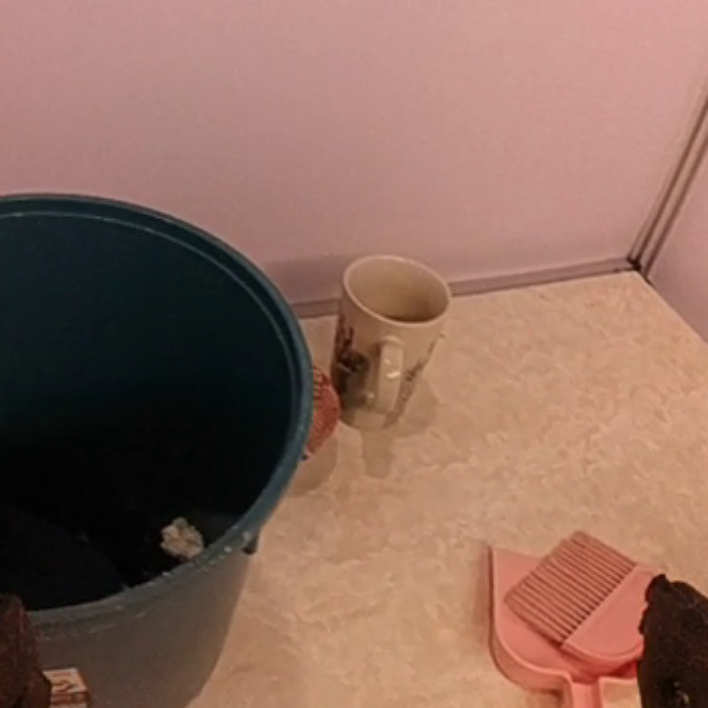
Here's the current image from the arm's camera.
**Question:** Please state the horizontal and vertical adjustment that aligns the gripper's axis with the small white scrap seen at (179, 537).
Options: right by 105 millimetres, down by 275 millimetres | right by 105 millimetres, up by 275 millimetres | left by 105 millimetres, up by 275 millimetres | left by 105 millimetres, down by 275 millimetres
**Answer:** left by 105 millimetres, down by 275 millimetres

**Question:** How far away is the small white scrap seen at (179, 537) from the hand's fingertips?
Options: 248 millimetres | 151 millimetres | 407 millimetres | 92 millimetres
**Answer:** 407 millimetres

